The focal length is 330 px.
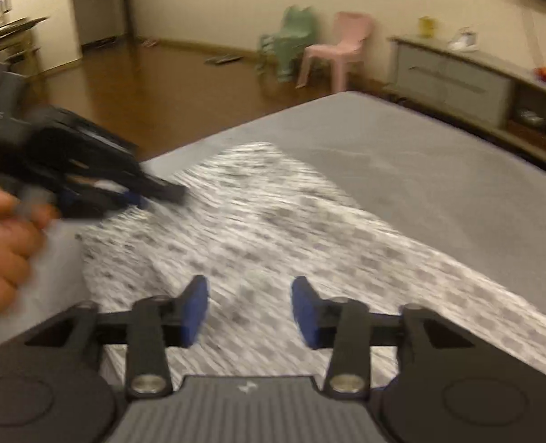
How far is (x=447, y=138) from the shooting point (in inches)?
19.70

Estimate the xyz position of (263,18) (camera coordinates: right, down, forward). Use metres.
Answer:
(-0.052, -1.691, 2.440)

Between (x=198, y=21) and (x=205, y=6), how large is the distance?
0.243 meters

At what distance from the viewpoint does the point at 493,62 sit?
1237mm

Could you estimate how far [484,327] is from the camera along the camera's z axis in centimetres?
22.4

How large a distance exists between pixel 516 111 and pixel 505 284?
1518 mm

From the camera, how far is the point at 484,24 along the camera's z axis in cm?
131.6

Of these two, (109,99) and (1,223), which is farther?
(109,99)

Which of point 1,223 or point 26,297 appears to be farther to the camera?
point 26,297

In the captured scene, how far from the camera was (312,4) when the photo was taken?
6.773 feet

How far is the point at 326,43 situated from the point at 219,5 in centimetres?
131.1

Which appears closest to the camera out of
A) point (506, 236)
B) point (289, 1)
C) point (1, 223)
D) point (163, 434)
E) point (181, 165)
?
point (163, 434)

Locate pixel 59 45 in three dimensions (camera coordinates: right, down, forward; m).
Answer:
(-2.523, -2.116, 3.038)

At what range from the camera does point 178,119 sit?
1.769 meters

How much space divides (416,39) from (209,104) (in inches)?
49.94

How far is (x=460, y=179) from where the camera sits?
1.346ft

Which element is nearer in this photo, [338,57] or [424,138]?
[424,138]

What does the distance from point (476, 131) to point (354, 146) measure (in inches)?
55.07

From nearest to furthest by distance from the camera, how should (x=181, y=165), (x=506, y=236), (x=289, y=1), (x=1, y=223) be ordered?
(x=1, y=223), (x=506, y=236), (x=181, y=165), (x=289, y=1)

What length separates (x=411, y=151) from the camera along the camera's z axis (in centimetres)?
46.5

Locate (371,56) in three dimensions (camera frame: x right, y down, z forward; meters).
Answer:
(0.665, -1.076, 1.967)

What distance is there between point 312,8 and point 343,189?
89.53 inches

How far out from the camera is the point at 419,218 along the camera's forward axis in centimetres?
35.1
